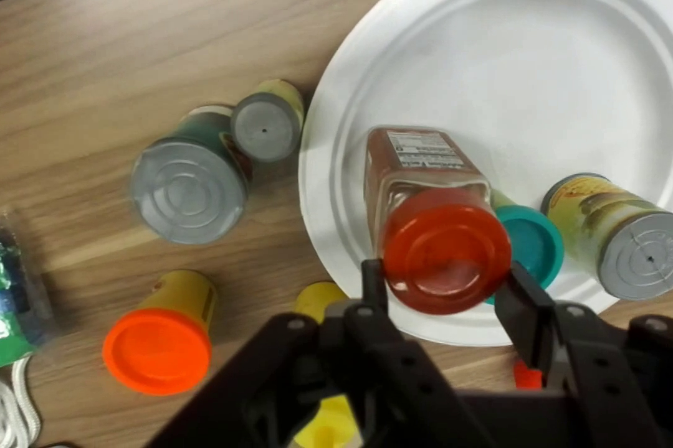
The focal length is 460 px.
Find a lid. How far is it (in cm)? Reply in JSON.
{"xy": [156, 346], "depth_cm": 23.0}
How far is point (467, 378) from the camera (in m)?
0.320
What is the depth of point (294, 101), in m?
0.200
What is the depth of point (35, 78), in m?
0.219
